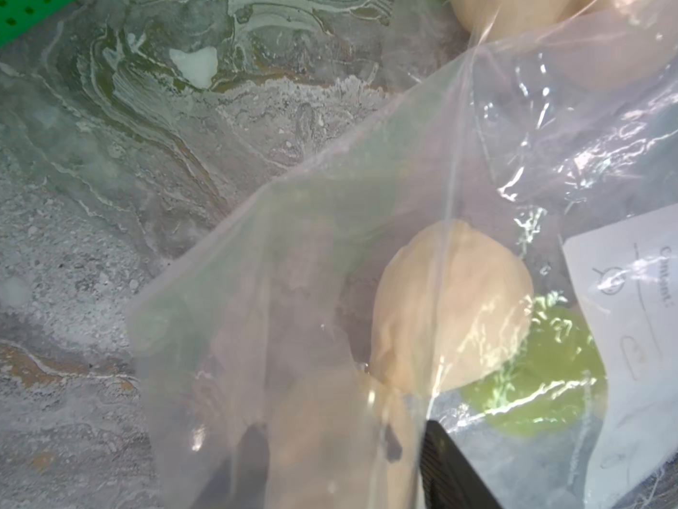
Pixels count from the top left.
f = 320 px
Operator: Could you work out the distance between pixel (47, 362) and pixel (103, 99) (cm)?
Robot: approx. 16.7 centimeters
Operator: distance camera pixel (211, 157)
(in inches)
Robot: approx. 8.4 inches
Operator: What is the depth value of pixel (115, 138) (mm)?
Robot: approx. 203 millimeters
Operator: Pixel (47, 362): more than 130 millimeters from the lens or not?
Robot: yes
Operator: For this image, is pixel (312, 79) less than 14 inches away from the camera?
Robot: yes
